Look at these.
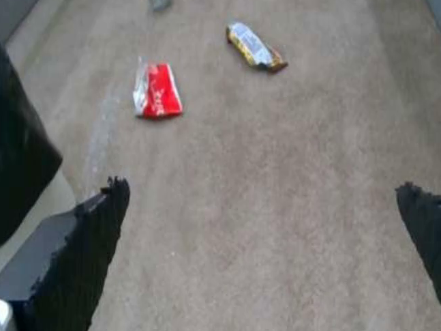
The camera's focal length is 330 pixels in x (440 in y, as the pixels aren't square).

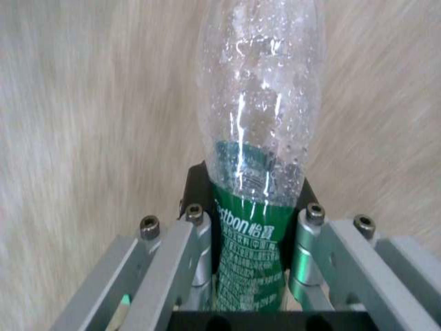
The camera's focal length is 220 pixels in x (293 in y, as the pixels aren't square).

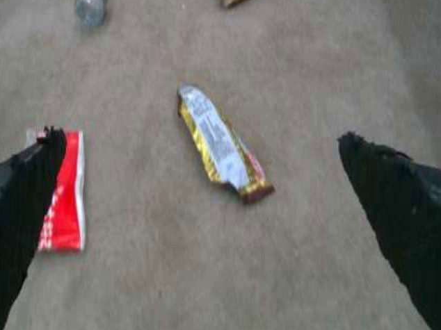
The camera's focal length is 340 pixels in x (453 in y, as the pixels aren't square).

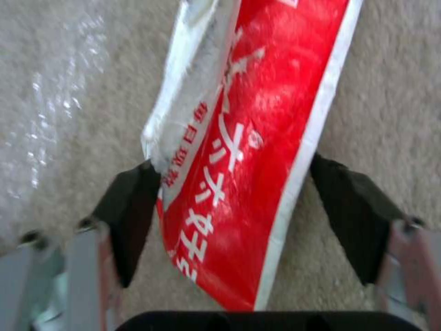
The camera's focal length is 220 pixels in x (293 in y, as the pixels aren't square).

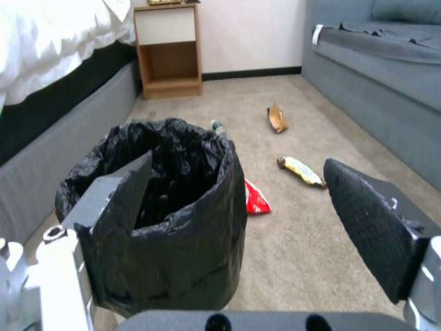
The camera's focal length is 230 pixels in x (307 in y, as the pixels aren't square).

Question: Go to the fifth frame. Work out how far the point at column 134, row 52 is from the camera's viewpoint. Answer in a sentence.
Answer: Along the camera's viewing axis, the point at column 134, row 52 is 64 inches out.

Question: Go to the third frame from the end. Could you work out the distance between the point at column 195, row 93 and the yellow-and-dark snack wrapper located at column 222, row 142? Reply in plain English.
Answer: Straight-line distance, the point at column 195, row 93 to the yellow-and-dark snack wrapper located at column 222, row 142: 3 inches.

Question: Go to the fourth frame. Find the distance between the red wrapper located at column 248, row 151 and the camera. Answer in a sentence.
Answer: Measured from the camera, the red wrapper located at column 248, row 151 is 5 inches away.

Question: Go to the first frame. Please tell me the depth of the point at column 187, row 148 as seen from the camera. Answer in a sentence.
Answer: The distance between the lens and the point at column 187, row 148 is 26 inches.

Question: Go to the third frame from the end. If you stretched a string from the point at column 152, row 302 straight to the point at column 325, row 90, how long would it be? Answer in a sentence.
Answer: Taking depth into account, the point at column 152, row 302 and the point at column 325, row 90 are 14 inches apart.

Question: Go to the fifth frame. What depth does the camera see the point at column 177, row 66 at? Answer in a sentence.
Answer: The camera is separated from the point at column 177, row 66 by 69 inches.

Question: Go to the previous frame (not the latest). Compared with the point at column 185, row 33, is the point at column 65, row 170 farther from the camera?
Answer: yes

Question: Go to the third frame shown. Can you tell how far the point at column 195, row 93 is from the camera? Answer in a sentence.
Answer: In camera coordinates, the point at column 195, row 93 has a depth of 20 inches.

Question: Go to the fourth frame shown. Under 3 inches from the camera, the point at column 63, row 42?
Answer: no

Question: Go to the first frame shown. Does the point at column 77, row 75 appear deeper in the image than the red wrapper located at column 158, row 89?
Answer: yes

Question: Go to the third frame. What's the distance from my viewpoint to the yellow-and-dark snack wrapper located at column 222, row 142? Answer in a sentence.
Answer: The yellow-and-dark snack wrapper located at column 222, row 142 has a depth from the camera of 18 inches.

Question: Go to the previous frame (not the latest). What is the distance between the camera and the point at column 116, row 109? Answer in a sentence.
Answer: The estimated depth of the point at column 116, row 109 from the camera is 6 inches.

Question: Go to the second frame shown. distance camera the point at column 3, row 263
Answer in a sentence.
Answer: Along the camera's viewing axis, the point at column 3, row 263 is 11 inches out.

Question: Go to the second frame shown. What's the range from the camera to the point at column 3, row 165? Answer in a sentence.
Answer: The point at column 3, row 165 has a depth from the camera of 11 inches.

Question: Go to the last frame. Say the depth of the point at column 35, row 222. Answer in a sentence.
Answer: The distance from the camera to the point at column 35, row 222 is 26 inches.

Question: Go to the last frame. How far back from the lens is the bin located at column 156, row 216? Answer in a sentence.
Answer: The range from the camera to the bin located at column 156, row 216 is 19 inches.

